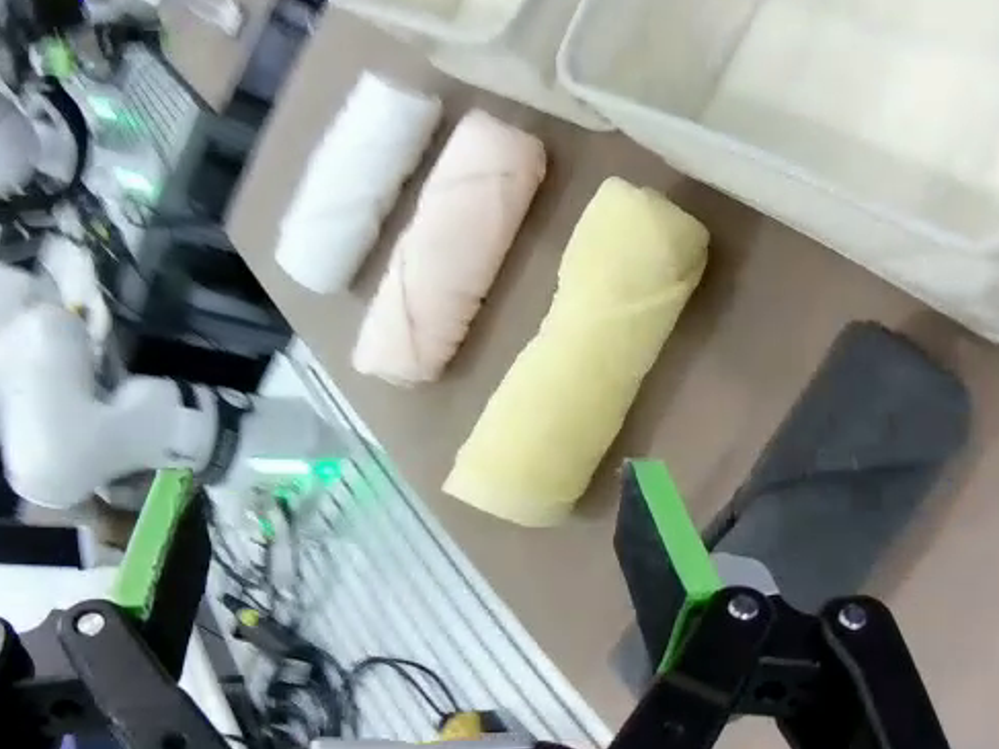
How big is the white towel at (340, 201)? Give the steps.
Real span ≈ 20.0 cm
Edges: (298, 280), (402, 89)
Span in the image = sqrt((402 - 298)^2 + (280 - 89)^2) = 217 px
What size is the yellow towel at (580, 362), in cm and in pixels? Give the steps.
Real span ≈ 20.9 cm
Edges: (501, 516), (666, 197)
Span in the image = sqrt((666 - 501)^2 + (516 - 197)^2) = 359 px
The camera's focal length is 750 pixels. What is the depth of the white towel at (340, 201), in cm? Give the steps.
Distance from the camera = focal length * real span / span in the image = 750 * 20.0 / 217 = 69.1 cm
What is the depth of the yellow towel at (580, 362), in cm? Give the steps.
Distance from the camera = focal length * real span / span in the image = 750 * 20.9 / 359 = 43.7 cm
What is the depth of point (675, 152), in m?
0.38
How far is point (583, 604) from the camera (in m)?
0.44
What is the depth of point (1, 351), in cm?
78.2
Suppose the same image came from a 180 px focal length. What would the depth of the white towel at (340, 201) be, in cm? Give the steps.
Distance from the camera = focal length * real span / span in the image = 180 * 20.0 / 217 = 16.6 cm
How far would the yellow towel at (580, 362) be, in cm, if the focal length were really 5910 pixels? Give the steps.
Distance from the camera = focal length * real span / span in the image = 5910 * 20.9 / 359 = 344.1 cm
